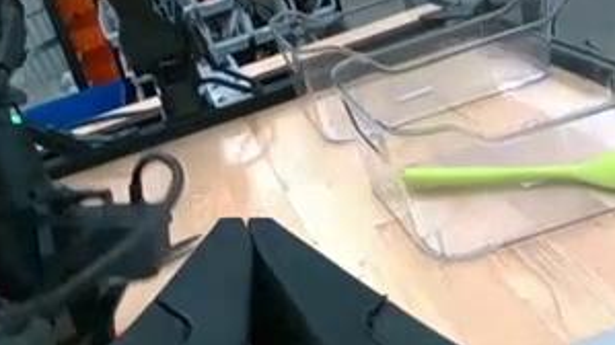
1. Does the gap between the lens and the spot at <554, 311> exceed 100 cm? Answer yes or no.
no
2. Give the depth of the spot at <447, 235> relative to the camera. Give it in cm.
about 50.3 cm
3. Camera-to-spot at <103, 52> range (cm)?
about 273.9 cm
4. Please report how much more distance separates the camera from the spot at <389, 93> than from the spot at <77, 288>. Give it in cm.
about 40.7 cm
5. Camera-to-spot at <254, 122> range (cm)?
about 77.9 cm
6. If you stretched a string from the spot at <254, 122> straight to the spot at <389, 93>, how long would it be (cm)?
about 15.5 cm
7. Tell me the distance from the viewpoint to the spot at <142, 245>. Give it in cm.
about 35.8 cm
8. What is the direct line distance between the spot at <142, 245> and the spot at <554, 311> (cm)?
about 24.0 cm
